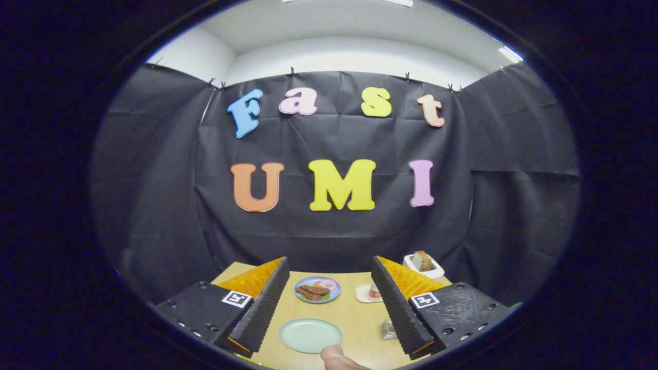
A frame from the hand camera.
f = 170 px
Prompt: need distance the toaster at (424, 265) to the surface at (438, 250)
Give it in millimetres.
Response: Looks like 458 mm.

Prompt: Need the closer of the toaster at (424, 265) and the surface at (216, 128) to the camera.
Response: The toaster at (424, 265).

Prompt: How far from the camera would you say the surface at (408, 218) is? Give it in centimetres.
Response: Depth: 85.3 cm.

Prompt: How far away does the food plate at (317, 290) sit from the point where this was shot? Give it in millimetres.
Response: Looks like 575 mm.

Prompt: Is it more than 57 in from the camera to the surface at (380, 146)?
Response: No

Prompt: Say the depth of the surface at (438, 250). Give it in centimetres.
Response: Close to 82.0 cm.

